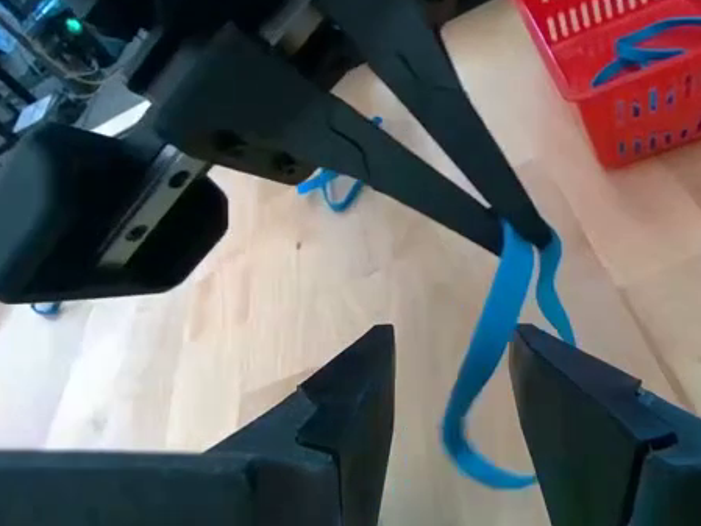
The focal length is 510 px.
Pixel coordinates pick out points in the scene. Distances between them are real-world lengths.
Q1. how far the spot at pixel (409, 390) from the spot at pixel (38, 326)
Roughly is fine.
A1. Approximately 13 inches.

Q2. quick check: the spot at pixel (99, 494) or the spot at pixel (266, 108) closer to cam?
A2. The spot at pixel (99, 494), it seems.

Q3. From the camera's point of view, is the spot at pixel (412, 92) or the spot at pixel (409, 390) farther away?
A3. The spot at pixel (409, 390) is more distant.

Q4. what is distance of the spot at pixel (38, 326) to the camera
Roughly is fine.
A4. 16 inches.

